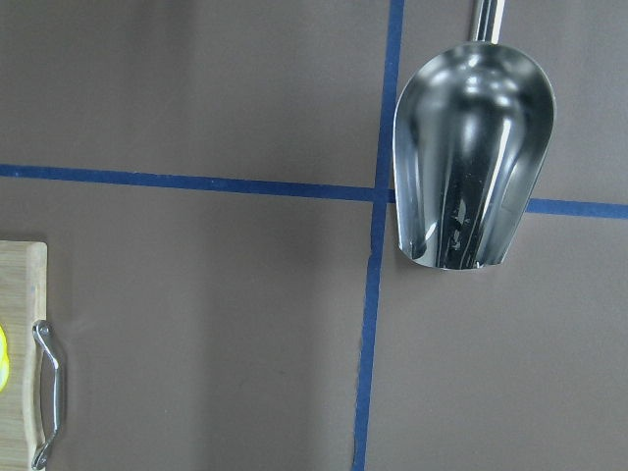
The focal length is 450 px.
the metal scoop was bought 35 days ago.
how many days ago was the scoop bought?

the scoop was bought 35 days ago.

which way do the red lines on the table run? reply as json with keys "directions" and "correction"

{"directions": ["across the photo", "up and down the photo"], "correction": "the lines are blue, not red"}

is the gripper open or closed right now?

can't tell, no gripper in view

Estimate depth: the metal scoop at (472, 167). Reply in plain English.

0.294 m or so.

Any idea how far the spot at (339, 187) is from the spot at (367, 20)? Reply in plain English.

Estimated: 0.122 m.

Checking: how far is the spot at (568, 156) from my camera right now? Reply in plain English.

0.316 m from the camera.

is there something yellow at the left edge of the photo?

yes, a bit of something yellow shows at the left edge.

